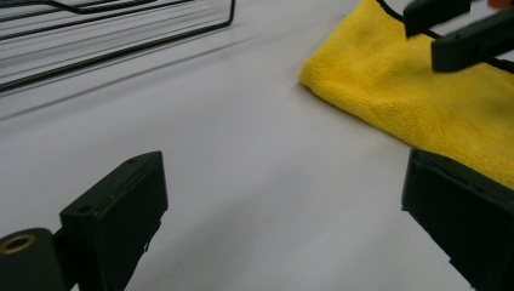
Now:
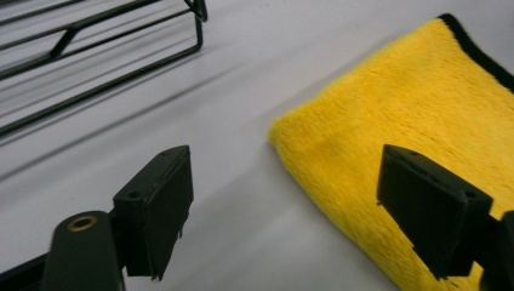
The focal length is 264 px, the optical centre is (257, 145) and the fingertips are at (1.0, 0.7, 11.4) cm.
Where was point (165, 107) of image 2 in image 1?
[209, 55]
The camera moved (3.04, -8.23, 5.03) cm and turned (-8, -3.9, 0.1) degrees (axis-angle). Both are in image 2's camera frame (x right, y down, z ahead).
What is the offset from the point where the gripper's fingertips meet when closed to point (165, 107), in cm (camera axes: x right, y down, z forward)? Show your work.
Same point in image 1: (209, 55)
Lens distortion: small
With the camera's turn undone = (209, 55) rotated by (8, 3.9, -0.1) degrees = (225, 13)
Parallax in y = 13 − 107 = -94 px
Pixels from centre = 13 − 145 = -132 px
Depth = (focal length × move down − pixels from centre × move ahead) / parallax = (264 × (-8.23) − (-132) × 5.03) / (-94) = (-2172.72 − (-663.96)) / (-94) = -1508.76 / (-94) = 16.1 cm
Right of the camera = (x − centre x) × depth / focal length = (165 − 257) × 16.1 / 264 = -5.6 cm
Down from the camera = (y − centre y) × depth / focal length = (107 − 145) × 16.1 / 264 = -2.3 cm
From the fingertips = (right, down, depth) − fingertips = (-5.6, -2.3, 16.1) − (1.0, 0.7, 11.4) = (-6.6, -3.0, 4.7) cm
Between the fingers? no
